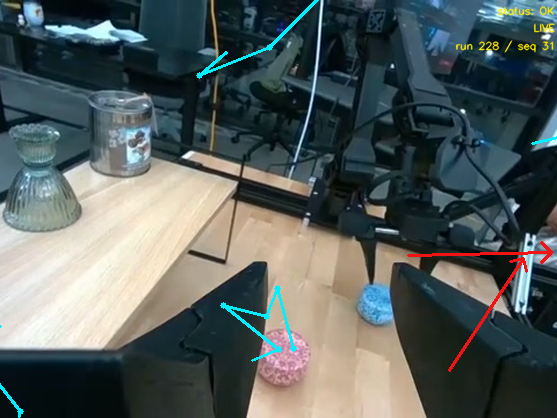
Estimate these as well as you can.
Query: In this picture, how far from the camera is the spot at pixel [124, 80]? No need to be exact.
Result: 7ft
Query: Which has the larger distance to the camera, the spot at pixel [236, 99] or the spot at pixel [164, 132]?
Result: the spot at pixel [236, 99]
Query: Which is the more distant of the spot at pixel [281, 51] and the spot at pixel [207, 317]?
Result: the spot at pixel [281, 51]
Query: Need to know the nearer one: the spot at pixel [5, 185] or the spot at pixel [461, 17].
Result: the spot at pixel [461, 17]
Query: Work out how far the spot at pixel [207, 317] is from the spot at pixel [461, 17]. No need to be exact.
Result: 5ft
